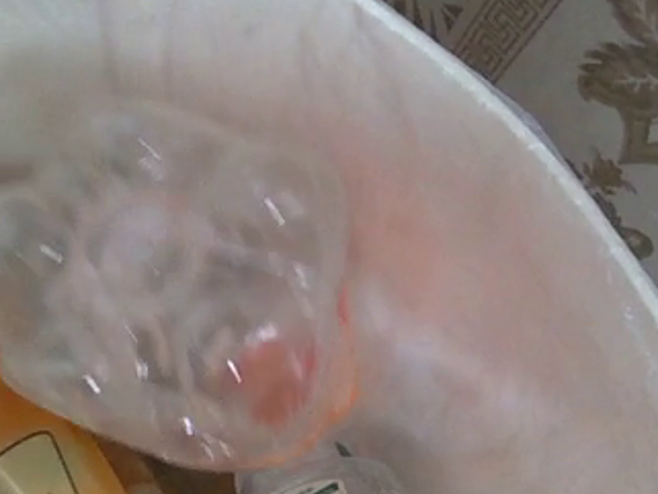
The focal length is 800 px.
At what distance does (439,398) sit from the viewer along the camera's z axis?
196mm

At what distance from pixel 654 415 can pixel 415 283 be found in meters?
0.065

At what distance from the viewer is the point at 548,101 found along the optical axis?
0.199m

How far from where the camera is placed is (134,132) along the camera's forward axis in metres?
0.185

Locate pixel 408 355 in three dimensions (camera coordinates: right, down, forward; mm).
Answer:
(20, 28, 201)

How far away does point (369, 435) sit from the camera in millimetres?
231

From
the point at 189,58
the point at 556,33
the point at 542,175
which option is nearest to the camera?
the point at 542,175

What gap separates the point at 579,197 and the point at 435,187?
0.106 ft

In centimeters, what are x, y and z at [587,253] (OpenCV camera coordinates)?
(4.3, 0.1, 13.1)

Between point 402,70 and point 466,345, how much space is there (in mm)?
66

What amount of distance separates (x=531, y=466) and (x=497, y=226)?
0.188 feet

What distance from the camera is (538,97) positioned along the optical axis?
0.201 m

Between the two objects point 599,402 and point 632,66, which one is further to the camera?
point 632,66

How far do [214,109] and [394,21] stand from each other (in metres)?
0.056

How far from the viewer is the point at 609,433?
14.3 cm

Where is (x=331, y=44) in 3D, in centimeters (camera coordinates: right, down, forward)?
(0.0, -3.6, 14.5)

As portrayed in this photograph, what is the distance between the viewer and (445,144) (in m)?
0.144

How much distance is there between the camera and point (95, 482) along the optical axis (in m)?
0.171

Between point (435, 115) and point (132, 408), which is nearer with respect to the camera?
point (435, 115)

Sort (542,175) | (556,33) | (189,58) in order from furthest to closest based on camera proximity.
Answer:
(556,33), (189,58), (542,175)

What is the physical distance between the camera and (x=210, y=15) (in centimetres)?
15.1

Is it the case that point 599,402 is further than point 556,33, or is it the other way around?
point 556,33

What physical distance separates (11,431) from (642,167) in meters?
0.154
